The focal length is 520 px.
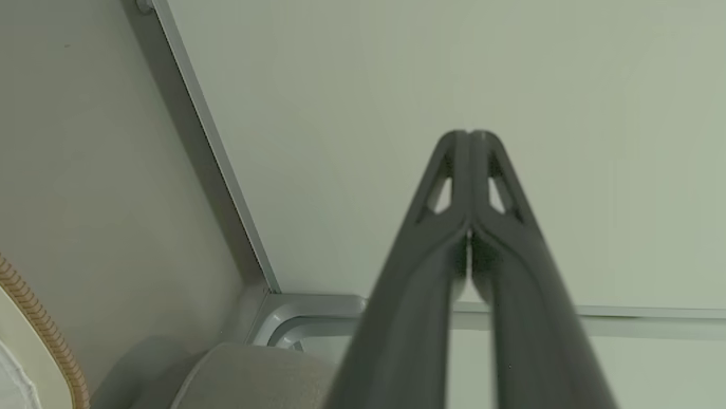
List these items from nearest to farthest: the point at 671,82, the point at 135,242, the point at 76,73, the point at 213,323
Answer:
the point at 671,82 → the point at 76,73 → the point at 135,242 → the point at 213,323

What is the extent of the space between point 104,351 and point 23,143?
0.891ft

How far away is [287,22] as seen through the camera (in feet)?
2.04

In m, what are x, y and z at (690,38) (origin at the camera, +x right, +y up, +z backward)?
(0.360, 0.179, -0.490)

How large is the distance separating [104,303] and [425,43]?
0.50 m

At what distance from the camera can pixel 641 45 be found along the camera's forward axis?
1.685ft

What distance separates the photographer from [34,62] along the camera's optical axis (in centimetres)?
58.1

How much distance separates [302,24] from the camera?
617 mm

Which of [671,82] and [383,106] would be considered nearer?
[671,82]

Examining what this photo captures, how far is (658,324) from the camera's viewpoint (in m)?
0.80

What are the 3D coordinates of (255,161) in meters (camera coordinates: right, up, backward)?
(-0.153, 0.066, -0.783)

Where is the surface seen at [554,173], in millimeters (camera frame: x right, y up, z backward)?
(260, 39, -665)

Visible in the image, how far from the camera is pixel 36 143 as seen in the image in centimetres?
59.4

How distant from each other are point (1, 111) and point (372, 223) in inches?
18.48

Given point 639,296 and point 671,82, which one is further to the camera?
point 639,296

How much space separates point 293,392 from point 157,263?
26.5 centimetres

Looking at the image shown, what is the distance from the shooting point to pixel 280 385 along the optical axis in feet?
2.33

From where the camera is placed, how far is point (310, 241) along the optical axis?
870 mm

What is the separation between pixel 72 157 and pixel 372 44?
0.37 metres

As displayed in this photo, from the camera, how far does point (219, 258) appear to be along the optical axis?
0.93 metres

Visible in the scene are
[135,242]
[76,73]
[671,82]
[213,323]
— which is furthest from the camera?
[213,323]

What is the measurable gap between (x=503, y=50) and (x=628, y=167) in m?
0.23

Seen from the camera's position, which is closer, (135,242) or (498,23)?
(498,23)
